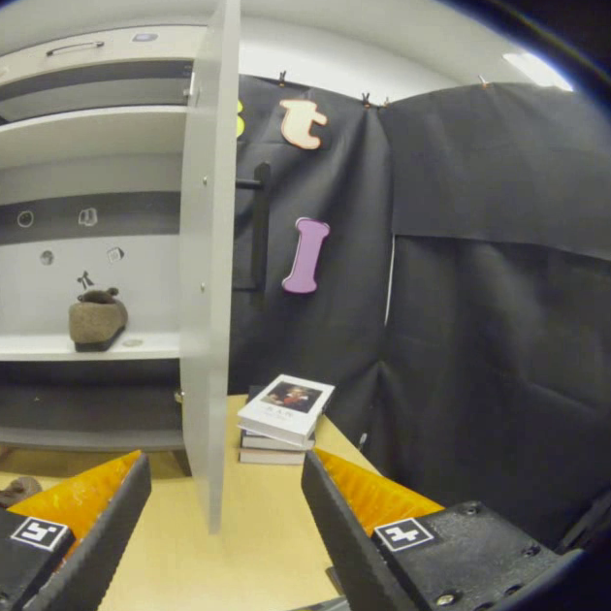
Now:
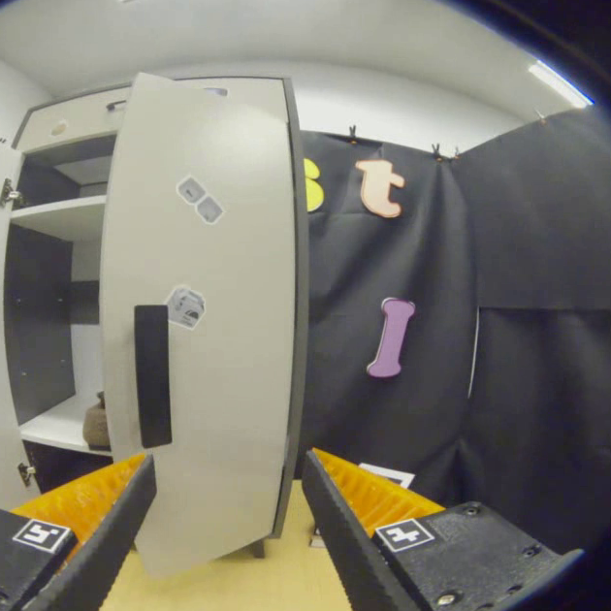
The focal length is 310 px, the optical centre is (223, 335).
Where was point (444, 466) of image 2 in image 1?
[369, 387]
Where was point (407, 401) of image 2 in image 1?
[325, 317]
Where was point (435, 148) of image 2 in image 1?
[365, 97]
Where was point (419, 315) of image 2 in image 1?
[334, 237]
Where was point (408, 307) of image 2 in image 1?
[323, 228]
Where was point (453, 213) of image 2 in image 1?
[375, 149]
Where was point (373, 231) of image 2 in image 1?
[291, 159]
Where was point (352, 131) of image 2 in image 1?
[282, 76]
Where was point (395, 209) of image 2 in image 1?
[314, 142]
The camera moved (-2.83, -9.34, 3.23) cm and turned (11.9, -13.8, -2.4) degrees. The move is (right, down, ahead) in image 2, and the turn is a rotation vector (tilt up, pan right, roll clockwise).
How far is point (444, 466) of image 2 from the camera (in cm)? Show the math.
Same point in image 1: (369, 387)
Lens distortion: too large to triangulate
Depth by eye ≈ 90.4 cm
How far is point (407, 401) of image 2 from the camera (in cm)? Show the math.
Same point in image 1: (325, 317)
Lens distortion: too large to triangulate
Depth by eye ≈ 92.5 cm
